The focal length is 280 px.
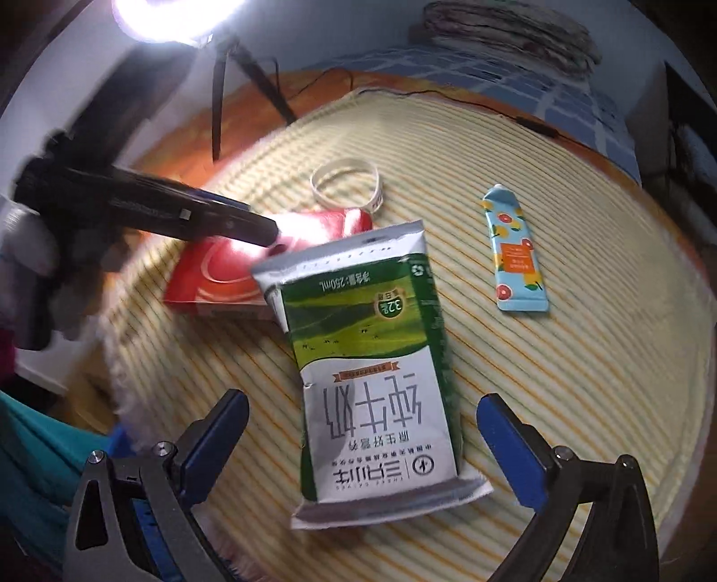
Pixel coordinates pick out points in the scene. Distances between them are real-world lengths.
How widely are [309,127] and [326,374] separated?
312 mm

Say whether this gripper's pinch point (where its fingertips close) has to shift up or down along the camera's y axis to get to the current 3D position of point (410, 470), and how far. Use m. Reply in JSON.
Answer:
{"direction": "down", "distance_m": 0.029}

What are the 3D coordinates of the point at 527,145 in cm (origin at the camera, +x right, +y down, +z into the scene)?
(18.9, -18.8, 22.7)

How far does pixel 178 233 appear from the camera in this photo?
0.107m

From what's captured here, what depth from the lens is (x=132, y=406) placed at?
15.9cm

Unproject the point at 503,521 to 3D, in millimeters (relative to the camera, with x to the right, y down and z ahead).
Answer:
(80, 118, 105)

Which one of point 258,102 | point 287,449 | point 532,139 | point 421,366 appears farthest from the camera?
point 258,102

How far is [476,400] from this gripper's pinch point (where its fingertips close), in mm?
66

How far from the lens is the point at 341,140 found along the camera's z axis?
25.6 cm

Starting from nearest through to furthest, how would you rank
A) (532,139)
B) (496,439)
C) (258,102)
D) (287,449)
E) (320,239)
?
(496,439)
(287,449)
(320,239)
(532,139)
(258,102)

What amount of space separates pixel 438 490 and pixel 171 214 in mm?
171

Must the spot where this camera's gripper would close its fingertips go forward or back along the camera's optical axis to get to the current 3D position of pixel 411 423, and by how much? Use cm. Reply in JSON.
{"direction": "back", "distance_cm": 2.4}

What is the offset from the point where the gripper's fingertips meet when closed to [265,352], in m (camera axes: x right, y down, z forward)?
(-0.060, -0.011, 0.035)

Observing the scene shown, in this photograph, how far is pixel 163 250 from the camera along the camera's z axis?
20.2 cm

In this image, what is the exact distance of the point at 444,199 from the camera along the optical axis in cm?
20.1

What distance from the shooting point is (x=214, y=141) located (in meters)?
0.285

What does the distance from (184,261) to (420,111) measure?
0.314 meters

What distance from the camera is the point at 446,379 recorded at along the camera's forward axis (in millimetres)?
110

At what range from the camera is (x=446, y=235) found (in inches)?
7.33

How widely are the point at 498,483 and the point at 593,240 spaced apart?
212 mm

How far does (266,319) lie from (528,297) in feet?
0.560

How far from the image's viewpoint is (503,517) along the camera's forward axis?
10.6 cm

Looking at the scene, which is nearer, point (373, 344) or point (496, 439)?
point (496, 439)

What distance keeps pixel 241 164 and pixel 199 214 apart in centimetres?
21.5

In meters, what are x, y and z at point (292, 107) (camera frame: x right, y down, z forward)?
(-0.115, -0.349, 0.365)

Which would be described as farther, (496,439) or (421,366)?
(421,366)

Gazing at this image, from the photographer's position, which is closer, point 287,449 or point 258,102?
point 287,449
